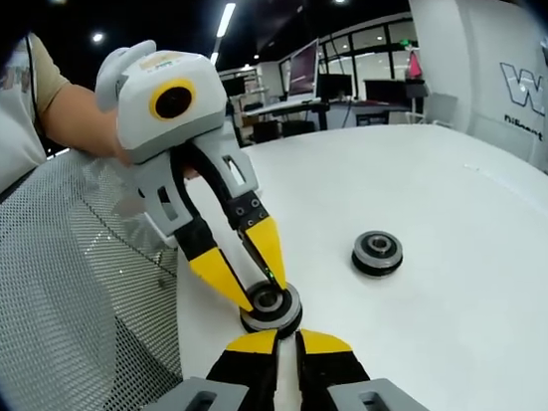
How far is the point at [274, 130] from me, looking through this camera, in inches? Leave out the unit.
128.8

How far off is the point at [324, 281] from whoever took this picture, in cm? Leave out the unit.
15.6

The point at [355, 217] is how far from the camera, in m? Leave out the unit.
0.223

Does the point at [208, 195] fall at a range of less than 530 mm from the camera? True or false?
true

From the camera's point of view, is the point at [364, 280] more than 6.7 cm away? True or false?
true

